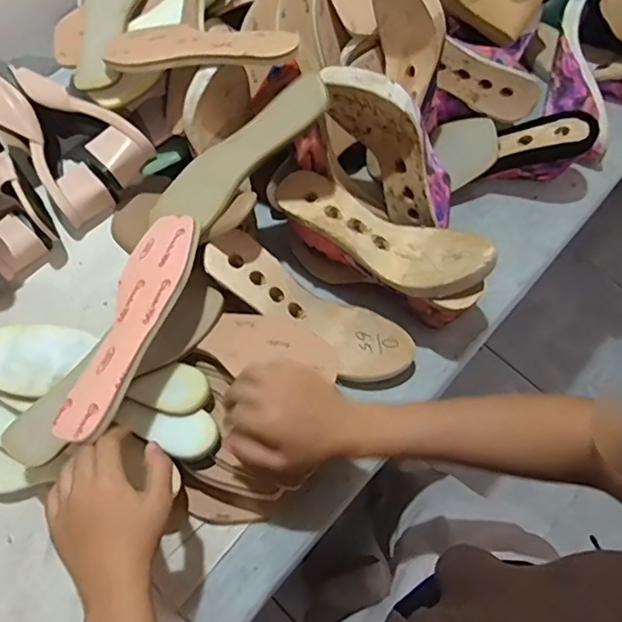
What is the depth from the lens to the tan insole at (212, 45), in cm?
55.6
